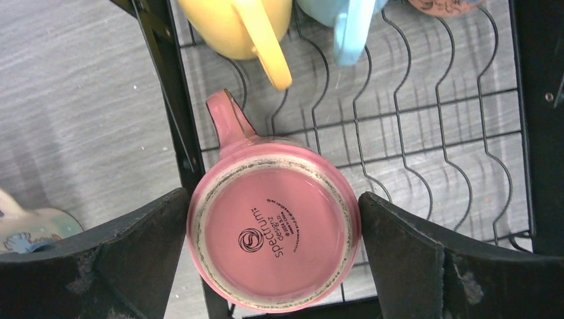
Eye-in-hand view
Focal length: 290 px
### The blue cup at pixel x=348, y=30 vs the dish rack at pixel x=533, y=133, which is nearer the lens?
blue cup

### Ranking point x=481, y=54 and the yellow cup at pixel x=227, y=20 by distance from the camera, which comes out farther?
point x=481, y=54

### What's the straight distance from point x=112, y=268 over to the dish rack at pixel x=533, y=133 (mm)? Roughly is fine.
305

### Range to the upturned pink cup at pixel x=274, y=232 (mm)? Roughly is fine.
130

